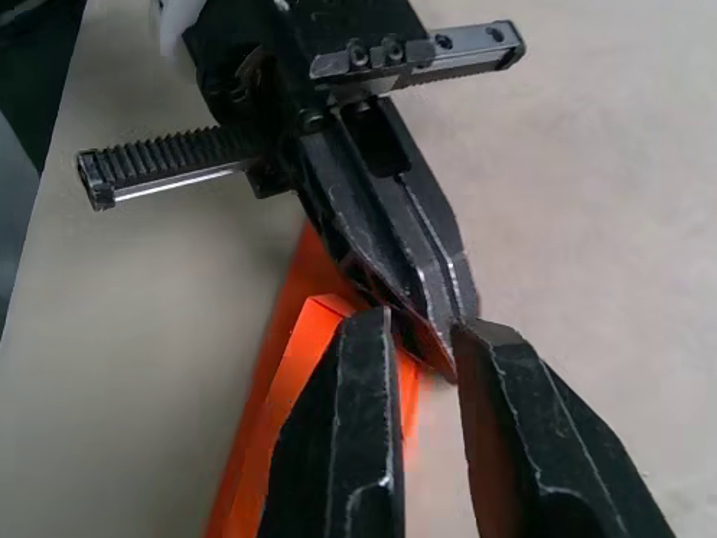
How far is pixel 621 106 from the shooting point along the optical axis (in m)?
0.20

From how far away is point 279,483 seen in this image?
0.206ft

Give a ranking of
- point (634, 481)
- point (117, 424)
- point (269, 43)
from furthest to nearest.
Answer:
point (117, 424)
point (269, 43)
point (634, 481)

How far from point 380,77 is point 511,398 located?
0.09 meters

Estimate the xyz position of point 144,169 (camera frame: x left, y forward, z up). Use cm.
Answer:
(5.0, 13.4, 2.3)

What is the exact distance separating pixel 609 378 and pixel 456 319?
44 mm

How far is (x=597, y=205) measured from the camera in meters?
0.17

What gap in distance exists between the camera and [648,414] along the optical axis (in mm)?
134

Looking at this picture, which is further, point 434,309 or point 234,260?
point 234,260

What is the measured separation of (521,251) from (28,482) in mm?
147

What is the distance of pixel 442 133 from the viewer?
19.5 centimetres

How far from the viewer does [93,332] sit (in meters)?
0.17

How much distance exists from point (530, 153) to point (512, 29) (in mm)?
52

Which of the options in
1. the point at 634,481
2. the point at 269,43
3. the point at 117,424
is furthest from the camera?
the point at 117,424

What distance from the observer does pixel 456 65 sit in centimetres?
13.7

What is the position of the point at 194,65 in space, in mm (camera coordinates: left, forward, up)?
(42, 144, 52)

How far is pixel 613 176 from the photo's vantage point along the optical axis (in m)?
0.18

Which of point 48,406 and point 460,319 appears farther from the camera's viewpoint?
point 48,406

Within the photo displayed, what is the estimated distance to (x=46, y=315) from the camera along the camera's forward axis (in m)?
0.17

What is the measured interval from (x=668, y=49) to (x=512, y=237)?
0.11 metres

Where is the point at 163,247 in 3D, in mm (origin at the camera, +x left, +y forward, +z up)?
(62, 184, 7)

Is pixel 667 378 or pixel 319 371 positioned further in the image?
pixel 667 378

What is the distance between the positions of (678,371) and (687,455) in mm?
21
